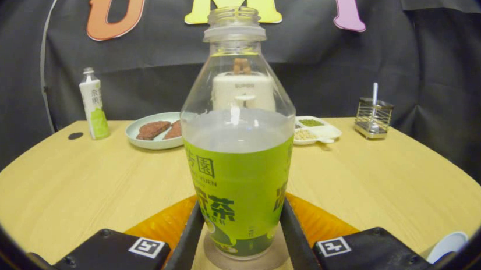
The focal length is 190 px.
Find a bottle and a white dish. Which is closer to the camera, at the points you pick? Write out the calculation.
Bottle: at (239, 109), depth ≈ 8.5 cm
White dish: at (159, 144), depth ≈ 35.0 cm
Comparison: 8.5 < 35.0
Answer: bottle
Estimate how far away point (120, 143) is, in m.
0.387
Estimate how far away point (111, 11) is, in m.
0.459
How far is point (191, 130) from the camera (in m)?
0.088
